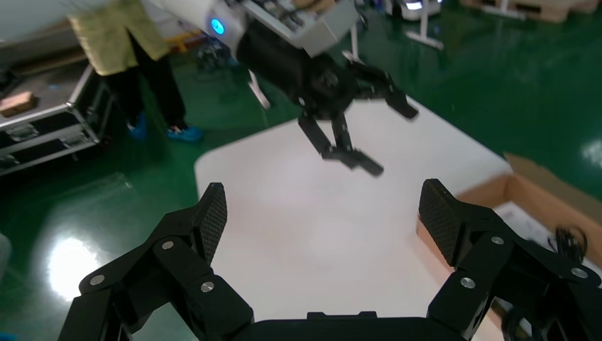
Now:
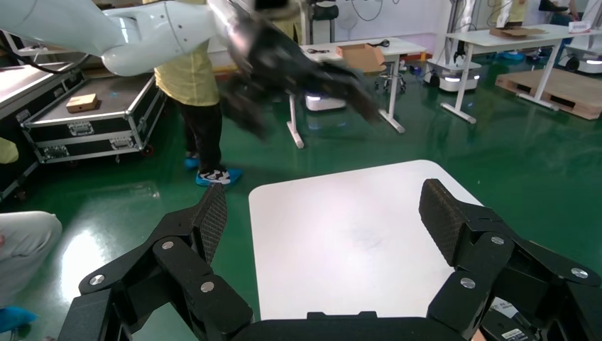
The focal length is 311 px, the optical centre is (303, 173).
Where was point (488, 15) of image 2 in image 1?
out of view
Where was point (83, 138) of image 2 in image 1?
[28, 142]
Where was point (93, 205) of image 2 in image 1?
[61, 210]
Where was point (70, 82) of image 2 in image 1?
[1, 84]
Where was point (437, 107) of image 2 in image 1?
[403, 38]
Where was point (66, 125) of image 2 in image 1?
[4, 131]
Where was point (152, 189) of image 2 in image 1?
[122, 181]
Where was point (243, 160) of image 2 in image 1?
[209, 133]
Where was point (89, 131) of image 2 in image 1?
[32, 133]
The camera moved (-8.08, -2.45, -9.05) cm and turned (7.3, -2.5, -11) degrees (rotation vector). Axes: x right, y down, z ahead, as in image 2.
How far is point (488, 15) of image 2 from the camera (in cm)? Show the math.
Match in image 1: out of view, so can't triangulate
Depth ≈ 360.6 cm
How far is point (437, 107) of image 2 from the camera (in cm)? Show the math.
Match in image 1: (403, 38)
Lens distortion: small
Corrected for the turn = (403, 38) rotated by (-7.3, 2.5, 11) degrees = (433, 103)
Shift in x = 433 − 437 = -4 px, too small to triangulate
Depth ≈ 331.2 cm
